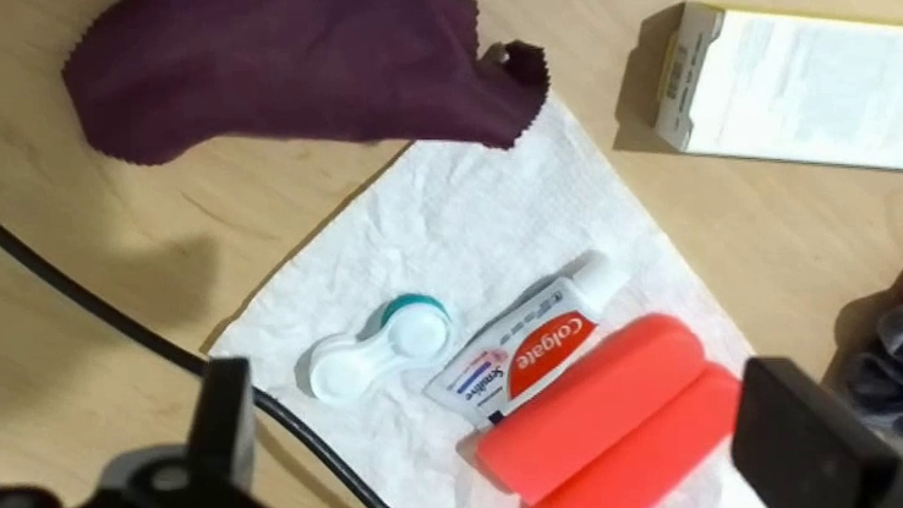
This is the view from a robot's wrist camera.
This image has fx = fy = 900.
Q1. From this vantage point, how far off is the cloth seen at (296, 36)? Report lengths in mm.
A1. 300 millimeters

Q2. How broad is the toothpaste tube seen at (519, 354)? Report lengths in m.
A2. 0.03 meters

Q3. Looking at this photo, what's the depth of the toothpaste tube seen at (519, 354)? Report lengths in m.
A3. 0.39 meters

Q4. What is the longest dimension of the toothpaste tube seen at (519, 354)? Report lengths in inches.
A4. 4 inches

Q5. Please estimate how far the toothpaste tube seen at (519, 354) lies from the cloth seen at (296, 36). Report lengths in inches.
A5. 7 inches

